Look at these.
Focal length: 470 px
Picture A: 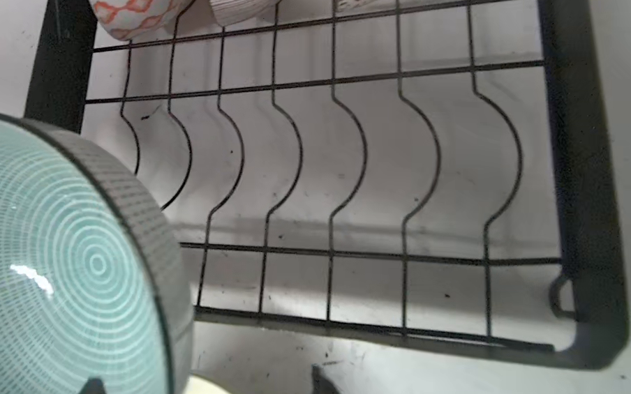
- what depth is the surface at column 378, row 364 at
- 270 mm
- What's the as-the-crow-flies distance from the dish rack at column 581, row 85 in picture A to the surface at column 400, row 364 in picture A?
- 148 mm
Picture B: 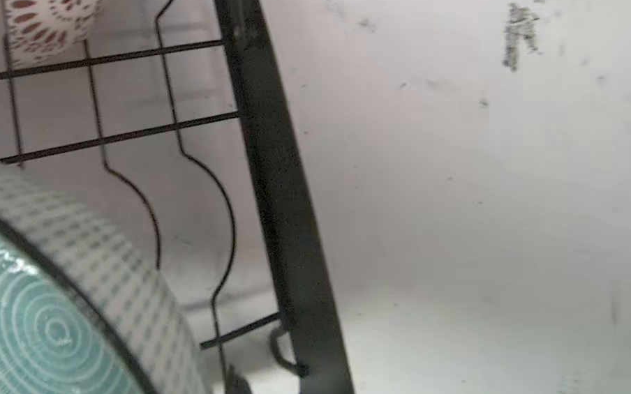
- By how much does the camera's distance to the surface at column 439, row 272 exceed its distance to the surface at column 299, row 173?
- 101 mm
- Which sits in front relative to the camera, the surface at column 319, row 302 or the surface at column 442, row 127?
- the surface at column 319, row 302
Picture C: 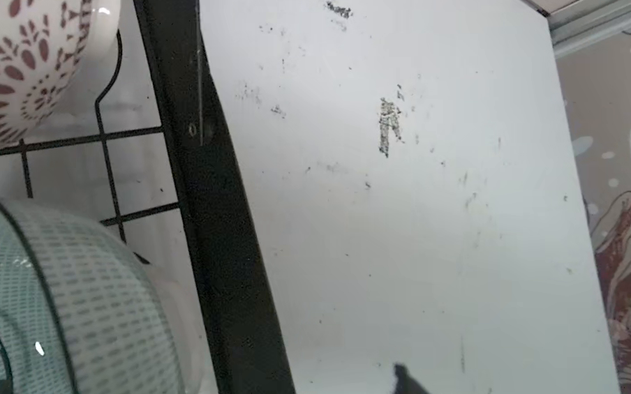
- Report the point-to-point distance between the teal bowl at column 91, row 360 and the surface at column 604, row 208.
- 638 mm
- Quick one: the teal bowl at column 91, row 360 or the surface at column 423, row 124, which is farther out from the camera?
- the surface at column 423, row 124
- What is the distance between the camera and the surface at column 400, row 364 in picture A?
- 269 mm
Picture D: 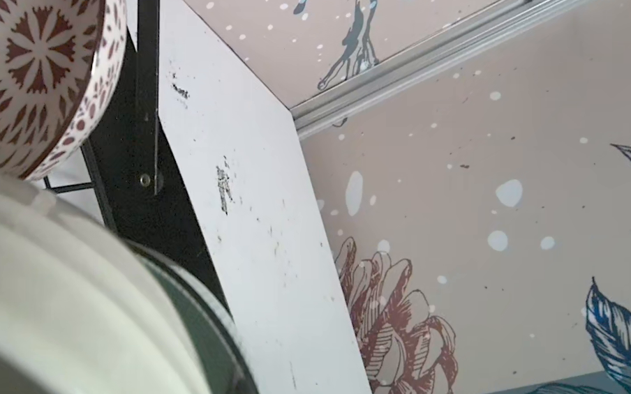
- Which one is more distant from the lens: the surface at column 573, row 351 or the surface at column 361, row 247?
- the surface at column 361, row 247
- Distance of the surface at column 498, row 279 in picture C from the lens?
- 429 mm
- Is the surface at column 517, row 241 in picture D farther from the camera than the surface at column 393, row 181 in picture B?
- yep
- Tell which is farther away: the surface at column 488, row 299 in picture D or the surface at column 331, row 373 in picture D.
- the surface at column 488, row 299 in picture D
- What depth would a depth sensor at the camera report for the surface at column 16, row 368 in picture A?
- 156 mm
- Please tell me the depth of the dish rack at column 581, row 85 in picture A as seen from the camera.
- 222 mm
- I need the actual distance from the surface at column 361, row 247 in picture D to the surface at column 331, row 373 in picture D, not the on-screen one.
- 258 mm
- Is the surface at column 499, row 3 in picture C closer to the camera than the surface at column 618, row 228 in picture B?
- nope
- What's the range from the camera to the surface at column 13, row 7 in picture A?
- 360 mm
